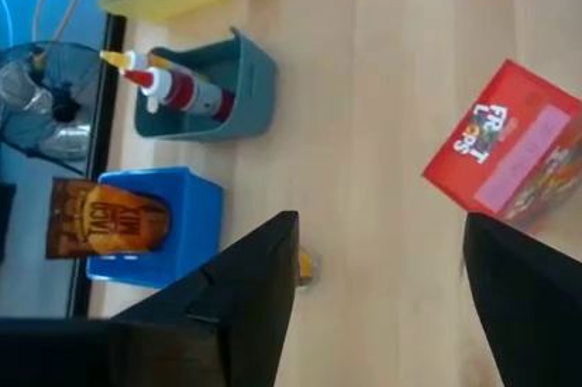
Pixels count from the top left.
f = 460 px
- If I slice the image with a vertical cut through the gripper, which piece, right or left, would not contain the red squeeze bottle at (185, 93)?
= right
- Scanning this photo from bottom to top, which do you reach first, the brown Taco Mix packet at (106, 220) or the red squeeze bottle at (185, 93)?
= the brown Taco Mix packet
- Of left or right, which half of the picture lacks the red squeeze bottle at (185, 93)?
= right
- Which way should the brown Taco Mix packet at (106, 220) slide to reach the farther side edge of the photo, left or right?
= right
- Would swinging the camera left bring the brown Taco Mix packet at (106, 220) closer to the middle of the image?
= yes
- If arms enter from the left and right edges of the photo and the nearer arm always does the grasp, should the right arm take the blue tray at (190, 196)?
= no
